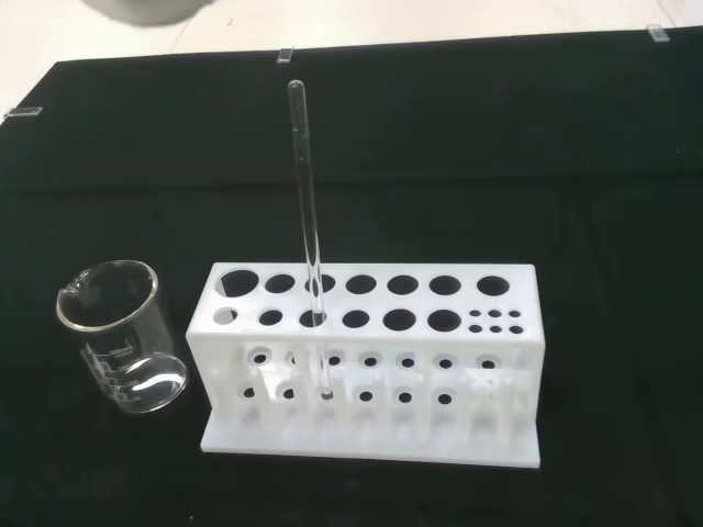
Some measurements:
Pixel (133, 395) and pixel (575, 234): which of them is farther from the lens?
Pixel (575, 234)

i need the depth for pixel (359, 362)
46.9 cm

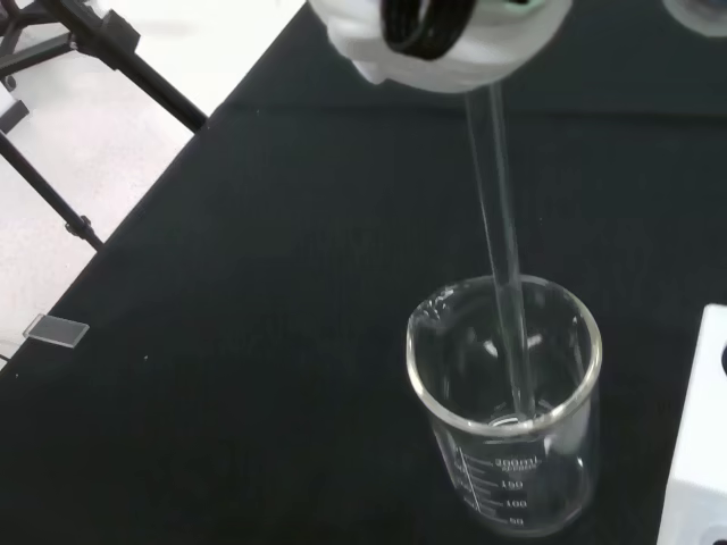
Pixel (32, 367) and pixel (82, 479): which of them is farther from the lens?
Pixel (32, 367)

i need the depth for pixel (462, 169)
46.6 cm

